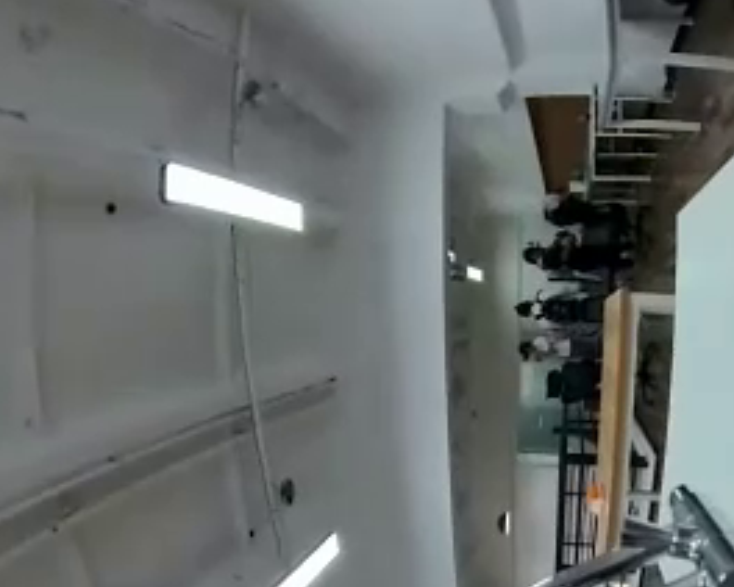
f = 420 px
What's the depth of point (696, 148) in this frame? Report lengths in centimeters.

Close to 252.2 centimeters.

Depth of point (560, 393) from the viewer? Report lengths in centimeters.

Maybe 368.7 centimeters.

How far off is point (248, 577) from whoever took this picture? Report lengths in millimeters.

Approximately 3177 millimeters.

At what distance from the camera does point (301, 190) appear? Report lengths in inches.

It's 162.1 inches away.

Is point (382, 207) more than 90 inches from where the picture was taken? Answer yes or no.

Yes.

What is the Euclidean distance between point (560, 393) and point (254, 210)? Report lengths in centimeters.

I get 305.3 centimeters.

